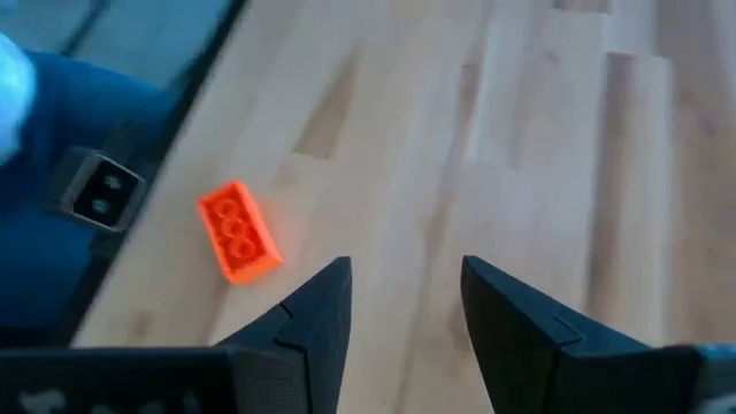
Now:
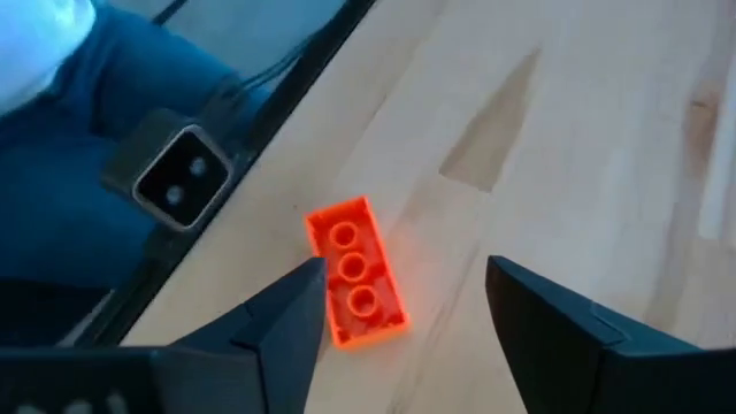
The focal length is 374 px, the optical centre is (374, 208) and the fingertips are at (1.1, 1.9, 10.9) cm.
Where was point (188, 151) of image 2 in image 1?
[102, 173]
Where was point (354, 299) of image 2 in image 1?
[237, 248]
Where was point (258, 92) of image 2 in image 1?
[153, 115]
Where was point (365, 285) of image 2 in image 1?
[243, 238]
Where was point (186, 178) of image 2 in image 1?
[108, 192]
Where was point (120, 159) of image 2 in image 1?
[52, 189]
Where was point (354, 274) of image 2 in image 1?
[236, 232]
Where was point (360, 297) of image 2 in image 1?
[241, 246]
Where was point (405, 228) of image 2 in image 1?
[276, 195]
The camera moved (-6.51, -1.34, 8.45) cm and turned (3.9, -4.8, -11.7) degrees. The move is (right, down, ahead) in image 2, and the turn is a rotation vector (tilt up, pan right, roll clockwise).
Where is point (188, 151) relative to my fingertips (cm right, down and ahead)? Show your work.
In image 1: (102, 173)
Lens distortion: small, but there's too little parallax to triangulate reliably
Depth ~ 17.9 cm
Right of the camera = (x - centre x) * depth / focal length = (188 - 374) * 17.9 / 374 = -8.9 cm
Down from the camera = (y - centre y) * depth / focal length = (151 - 208) * 17.9 / 374 = -2.7 cm
From the fingertips = (right, down, depth) - fingertips = (-8.9, -2.7, 17.9) - (1.1, 1.9, 10.9) = (-10.0, -4.6, 7.0) cm
Between the fingers? no
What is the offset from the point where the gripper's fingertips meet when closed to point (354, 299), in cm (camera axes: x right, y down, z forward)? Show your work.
In image 1: (237, 248)
Lens distortion: small
With the camera's turn undone = (237, 248) rotated by (-3.9, 4.8, 11.7) degrees = (263, 247)
Disparity in x = 263 - 354 = -91 px
Pixels from centre = 263 - 374 = -111 px
Depth = (focal length * move right - pixels from centre * move ahead) / disparity = (374 * (-6.51) - (-111) * 8.45) / (-91) = (-2434.74 - (-937.95)) / (-91) = -1496.79 / (-91) = 16.4 cm
Right of the camera = (x - centre x) * depth / focal length = (354 - 374) * 16.4 / 374 = -0.9 cm
Down from the camera = (y - centre y) * depth / focal length = (299 - 208) * 16.4 / 374 = 4.0 cm
From the fingertips = (right, down, depth) - fingertips = (-0.9, 4.0, 16.4) - (1.1, 1.9, 10.9) = (-2.0, 2.1, 5.5) cm
Between the fingers? no
